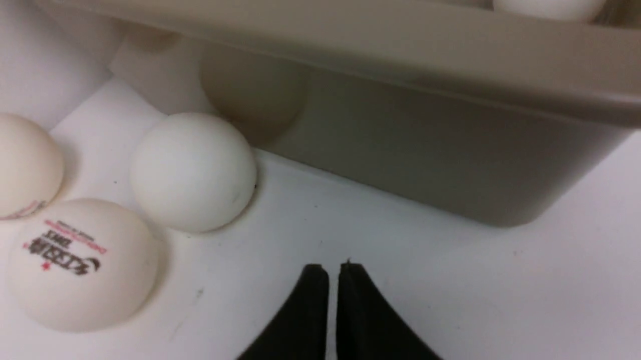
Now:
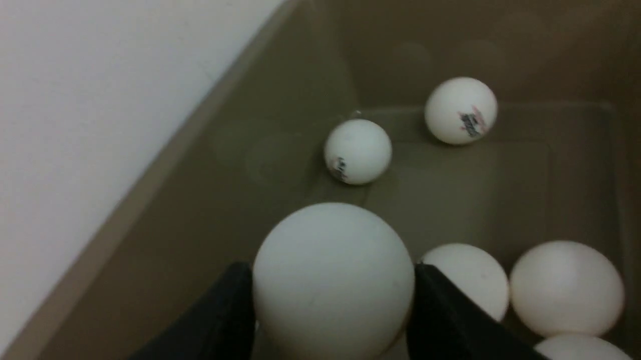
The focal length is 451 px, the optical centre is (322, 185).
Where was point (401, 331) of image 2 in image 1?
on the gripper
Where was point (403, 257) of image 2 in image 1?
moved
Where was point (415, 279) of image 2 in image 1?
on the gripper
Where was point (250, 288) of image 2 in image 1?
on the gripper
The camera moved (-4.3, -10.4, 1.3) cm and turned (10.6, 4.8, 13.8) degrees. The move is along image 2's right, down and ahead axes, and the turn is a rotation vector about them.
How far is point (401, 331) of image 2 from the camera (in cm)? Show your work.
In image 1: it moves with the camera, so can't triangulate
Depth by eye ≈ 10.5 cm
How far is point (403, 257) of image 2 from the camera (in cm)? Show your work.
In image 1: it moved, so can't triangulate
Depth by eye ≈ 11.1 cm
